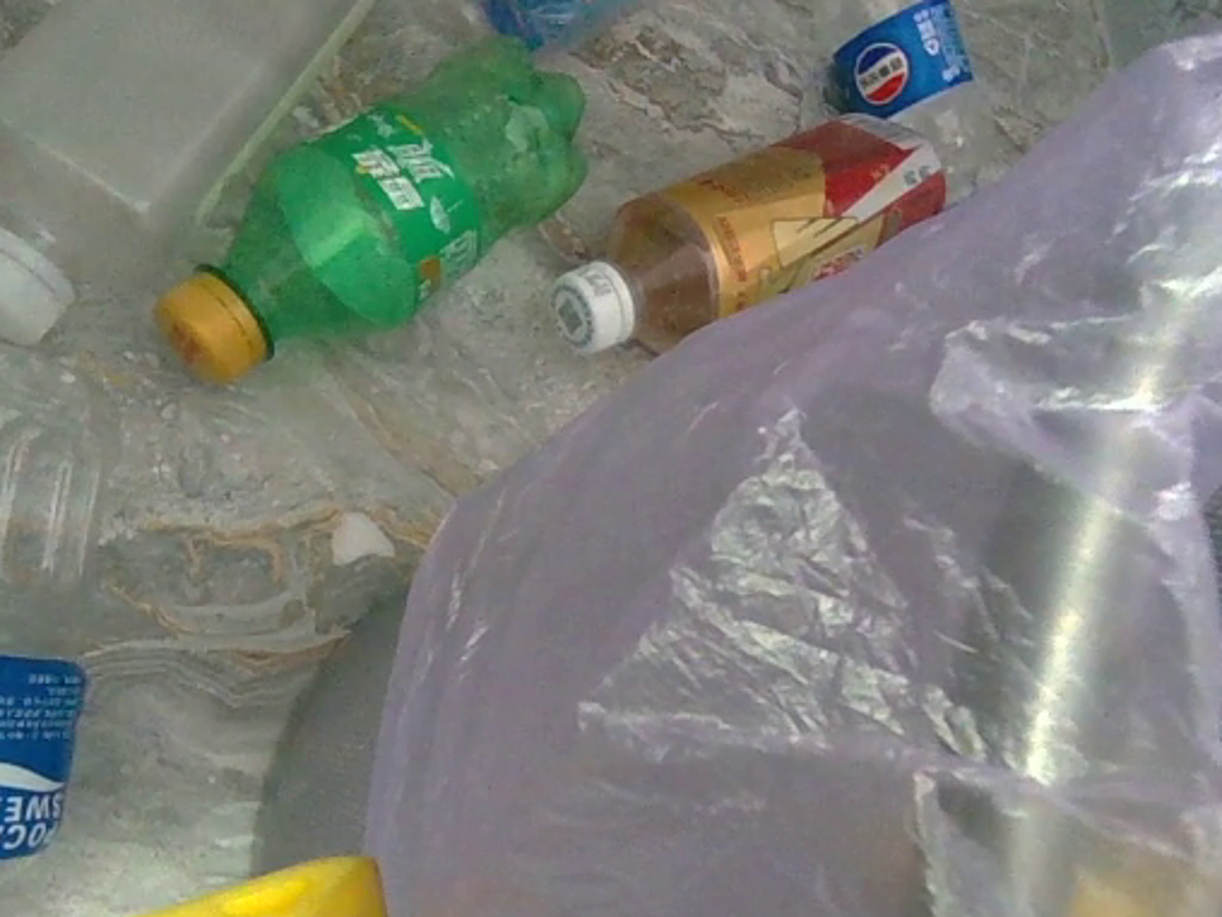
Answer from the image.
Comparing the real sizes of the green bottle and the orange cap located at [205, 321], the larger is the green bottle.
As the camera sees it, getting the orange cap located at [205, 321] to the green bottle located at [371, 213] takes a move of 1.7 inches to the right, 1.4 inches up and 0.5 inches forward.
